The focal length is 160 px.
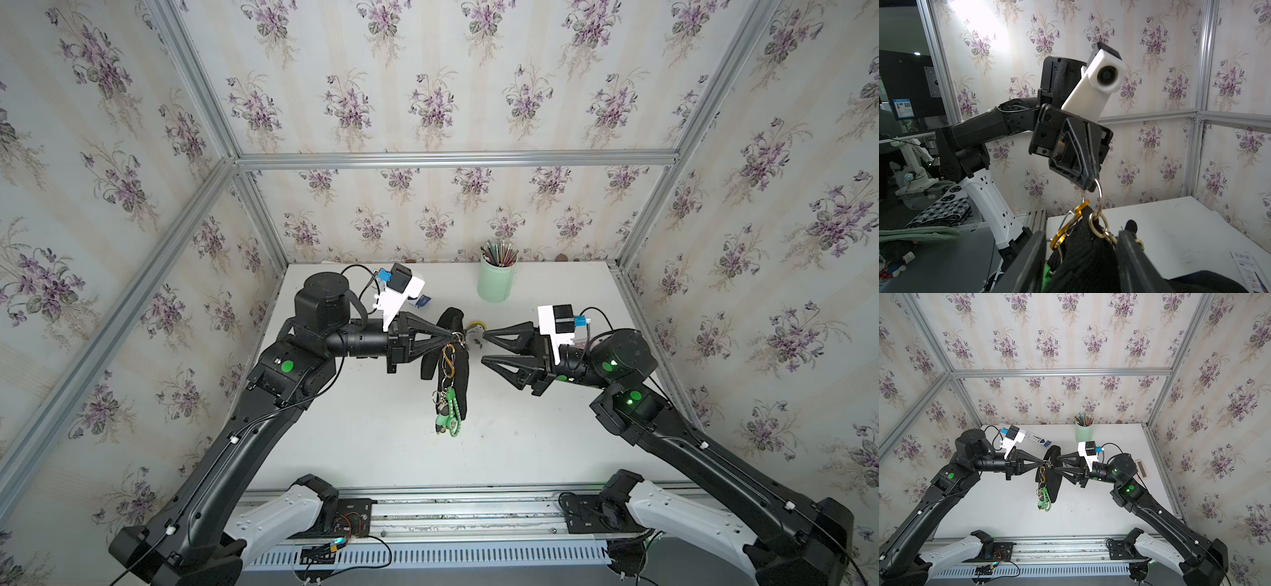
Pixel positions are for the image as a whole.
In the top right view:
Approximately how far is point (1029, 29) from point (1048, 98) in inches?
19.29

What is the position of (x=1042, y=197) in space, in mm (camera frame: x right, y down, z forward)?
(-150, 225, 779)

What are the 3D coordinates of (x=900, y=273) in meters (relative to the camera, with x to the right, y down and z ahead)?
(-0.561, 0.381, 0.547)

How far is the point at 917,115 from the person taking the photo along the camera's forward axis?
26.68 inches

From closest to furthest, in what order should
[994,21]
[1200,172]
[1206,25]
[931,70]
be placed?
1. [994,21]
2. [1206,25]
3. [931,70]
4. [1200,172]

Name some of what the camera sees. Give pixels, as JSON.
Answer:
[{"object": "metal ring", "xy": [1101, 195]}]

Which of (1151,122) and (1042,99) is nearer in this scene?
(1042,99)

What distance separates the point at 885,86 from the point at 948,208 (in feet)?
1.701

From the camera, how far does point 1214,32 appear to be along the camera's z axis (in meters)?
0.637

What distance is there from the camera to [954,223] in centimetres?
73.4

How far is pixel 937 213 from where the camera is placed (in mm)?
767

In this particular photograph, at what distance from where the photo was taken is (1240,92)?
57.2cm

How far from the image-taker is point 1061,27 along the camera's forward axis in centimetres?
61.8

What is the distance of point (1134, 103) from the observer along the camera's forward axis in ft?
2.328

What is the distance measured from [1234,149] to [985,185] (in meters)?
0.855

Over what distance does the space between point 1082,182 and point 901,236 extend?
720 mm

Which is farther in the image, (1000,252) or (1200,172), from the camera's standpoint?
(1200,172)

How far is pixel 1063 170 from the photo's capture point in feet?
0.601
